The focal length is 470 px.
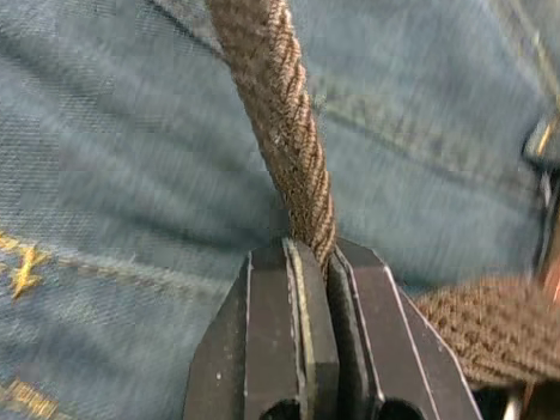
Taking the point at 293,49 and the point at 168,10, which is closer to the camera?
the point at 293,49

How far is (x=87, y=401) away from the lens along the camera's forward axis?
10.2 centimetres

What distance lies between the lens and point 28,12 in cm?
13.1

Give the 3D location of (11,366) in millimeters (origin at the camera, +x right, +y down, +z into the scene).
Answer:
(-59, 34, 101)

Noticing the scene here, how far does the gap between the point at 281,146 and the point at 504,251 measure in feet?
0.276

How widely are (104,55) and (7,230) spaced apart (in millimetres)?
55

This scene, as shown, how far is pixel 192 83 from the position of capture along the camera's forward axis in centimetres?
13.6

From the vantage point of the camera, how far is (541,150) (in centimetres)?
14.5

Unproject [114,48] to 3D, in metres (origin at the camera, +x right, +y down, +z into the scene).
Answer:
(-0.047, -0.045, 0.134)

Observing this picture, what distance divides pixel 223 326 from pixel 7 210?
0.074m

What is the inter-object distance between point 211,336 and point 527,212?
0.114 metres

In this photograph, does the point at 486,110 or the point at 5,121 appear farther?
the point at 486,110

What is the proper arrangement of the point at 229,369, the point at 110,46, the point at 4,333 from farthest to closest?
the point at 110,46 → the point at 4,333 → the point at 229,369

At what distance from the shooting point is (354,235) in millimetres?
127

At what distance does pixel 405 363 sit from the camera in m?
0.060

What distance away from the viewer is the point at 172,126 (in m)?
0.129

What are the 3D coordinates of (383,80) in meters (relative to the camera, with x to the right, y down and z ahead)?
(0.034, -0.042, 0.153)

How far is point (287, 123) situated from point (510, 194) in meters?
0.094

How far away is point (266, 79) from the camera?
7.5 centimetres

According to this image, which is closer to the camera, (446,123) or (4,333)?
(4,333)

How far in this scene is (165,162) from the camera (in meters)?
0.124

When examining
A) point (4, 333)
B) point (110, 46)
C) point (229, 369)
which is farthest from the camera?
point (110, 46)
